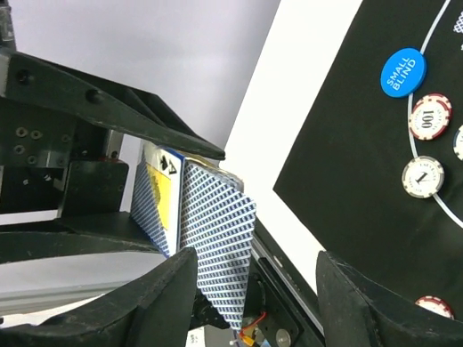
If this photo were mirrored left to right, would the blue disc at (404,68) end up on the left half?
yes
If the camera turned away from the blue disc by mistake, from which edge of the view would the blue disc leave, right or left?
right
